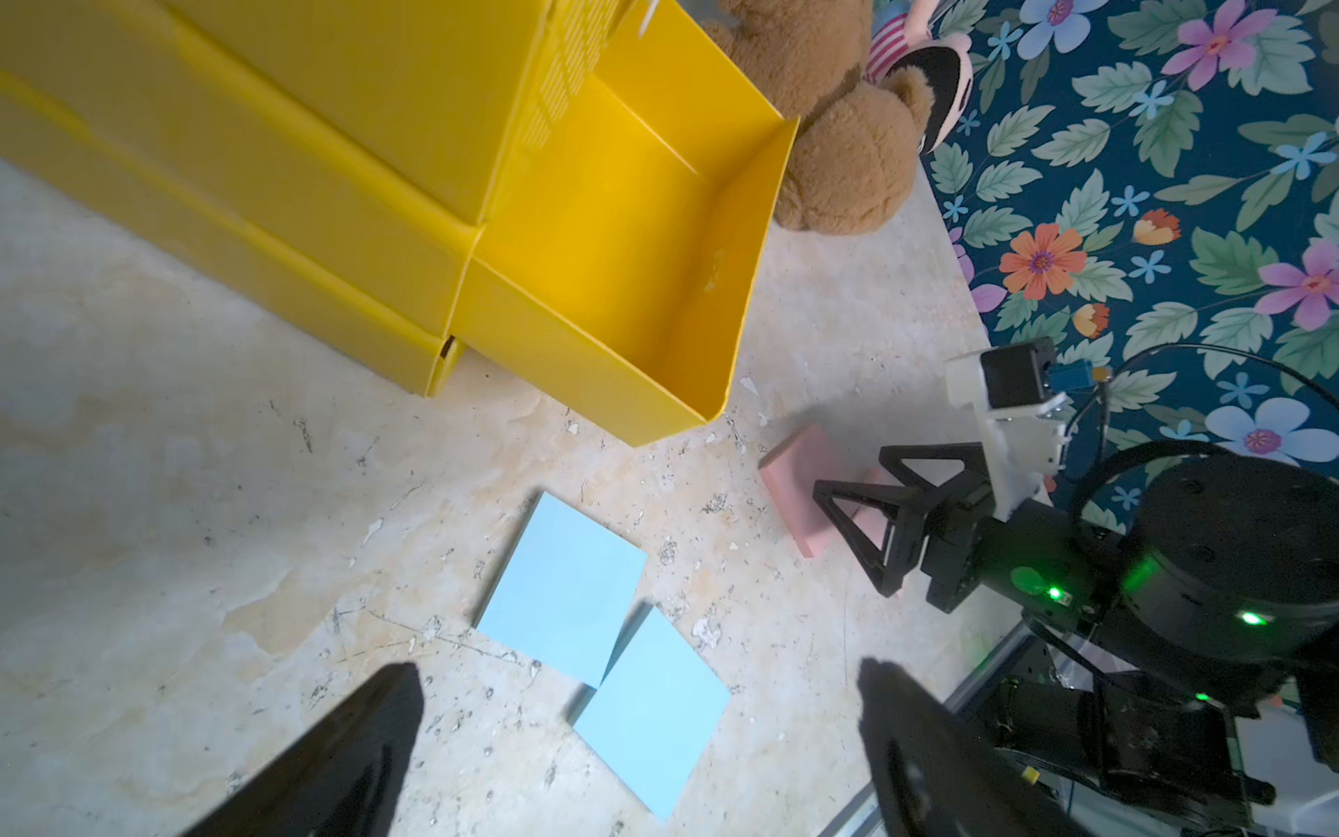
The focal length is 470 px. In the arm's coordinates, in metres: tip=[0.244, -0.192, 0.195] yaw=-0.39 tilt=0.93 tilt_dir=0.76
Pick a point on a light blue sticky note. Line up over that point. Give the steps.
Light blue sticky note: pixel (565, 591)
Spot straight below the gripper: (478, 638)
Error right in the picture ≈ 0.042 m
Error up in the picture ≈ 0.023 m
Picture right, in the arm's axes = (cos(yaw), sin(yaw)) = (cos(-0.39), sin(-0.39)) = (0.925, -0.380)
Picture up, in the arm's axes = (-sin(yaw), cos(yaw)) = (0.380, 0.925)
Move = error right * picture right + error up * picture up = 0.042 * (0.925, -0.380) + 0.023 * (0.380, 0.925) = (0.048, 0.005) m
Target = tip + move = (0.244, -0.192) + (0.048, 0.005) = (0.292, -0.187) m
Distance to move = sqrt(0.048^2 + 0.005^2) = 0.048 m
Lined up already (within 0.02 m)? 0.048 >= 0.02, so no
